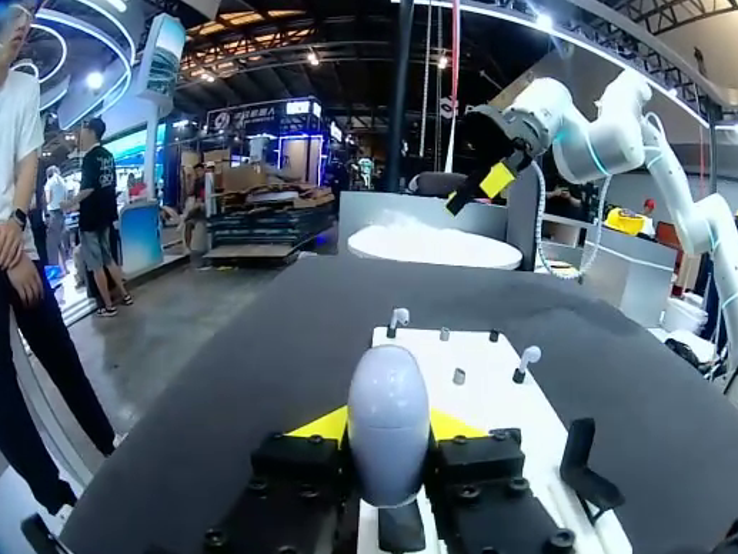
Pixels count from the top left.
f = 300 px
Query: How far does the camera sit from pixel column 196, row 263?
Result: 3.1 metres
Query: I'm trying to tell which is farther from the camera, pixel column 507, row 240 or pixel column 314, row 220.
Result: pixel column 314, row 220
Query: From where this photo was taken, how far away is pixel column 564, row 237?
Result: 2.4 metres
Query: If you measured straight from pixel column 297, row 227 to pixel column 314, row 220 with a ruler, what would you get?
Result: 0.5 metres
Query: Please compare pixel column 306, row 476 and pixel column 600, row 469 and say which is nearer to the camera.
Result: pixel column 306, row 476
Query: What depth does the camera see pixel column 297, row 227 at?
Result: 3.0 metres
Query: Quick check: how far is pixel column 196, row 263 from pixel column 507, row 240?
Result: 3.2 metres
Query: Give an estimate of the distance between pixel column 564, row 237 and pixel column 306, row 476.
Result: 3.0 metres
